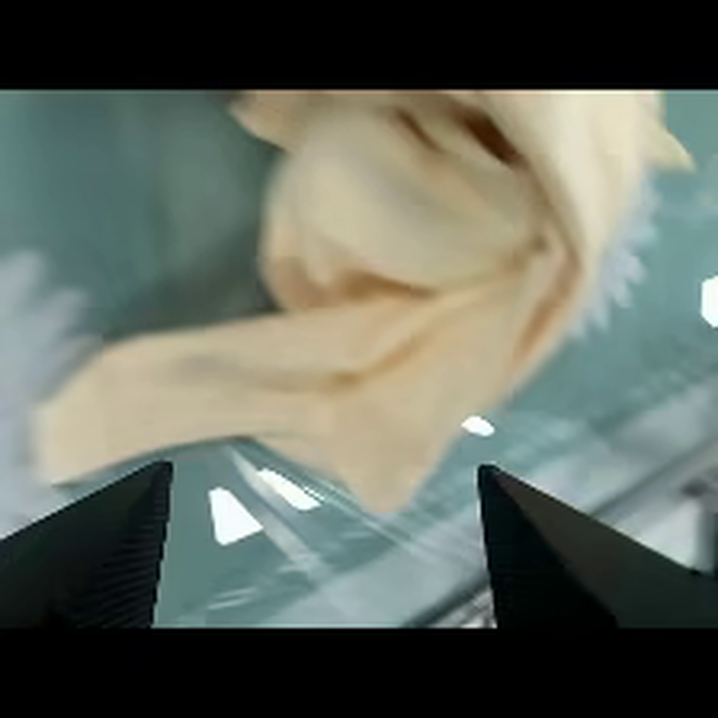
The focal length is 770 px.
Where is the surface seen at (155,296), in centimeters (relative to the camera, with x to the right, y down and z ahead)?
(-6.4, -2.7, 27.5)

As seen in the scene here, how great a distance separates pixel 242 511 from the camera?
0.316 metres

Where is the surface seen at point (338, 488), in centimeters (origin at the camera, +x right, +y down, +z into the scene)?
(0.2, 5.3, 34.5)

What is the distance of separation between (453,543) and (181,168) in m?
0.237

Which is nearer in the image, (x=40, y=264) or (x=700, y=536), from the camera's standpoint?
(x=40, y=264)

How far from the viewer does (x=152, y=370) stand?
27.8 centimetres

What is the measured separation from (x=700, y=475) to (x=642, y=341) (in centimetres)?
14.3

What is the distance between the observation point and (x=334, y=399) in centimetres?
33.2

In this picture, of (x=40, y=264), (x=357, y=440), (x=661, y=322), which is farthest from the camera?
(x=661, y=322)

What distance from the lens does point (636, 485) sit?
1.637ft

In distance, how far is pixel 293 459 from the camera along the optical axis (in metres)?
0.326

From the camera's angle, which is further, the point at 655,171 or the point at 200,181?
the point at 655,171

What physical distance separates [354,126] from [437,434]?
0.156m

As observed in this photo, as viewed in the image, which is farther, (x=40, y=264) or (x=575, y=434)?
(x=575, y=434)

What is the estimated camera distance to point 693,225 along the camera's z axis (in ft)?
1.556

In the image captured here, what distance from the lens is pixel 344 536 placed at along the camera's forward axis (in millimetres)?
354

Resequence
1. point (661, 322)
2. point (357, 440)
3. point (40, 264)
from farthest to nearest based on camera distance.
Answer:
point (661, 322) → point (357, 440) → point (40, 264)

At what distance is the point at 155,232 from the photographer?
271mm

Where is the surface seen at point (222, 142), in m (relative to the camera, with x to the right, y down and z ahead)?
(-0.040, -0.083, 0.279)

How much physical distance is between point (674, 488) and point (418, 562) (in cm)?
23.9

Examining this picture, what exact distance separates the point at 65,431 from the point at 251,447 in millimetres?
77

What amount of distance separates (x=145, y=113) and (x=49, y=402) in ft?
0.338

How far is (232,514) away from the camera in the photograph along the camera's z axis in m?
0.314
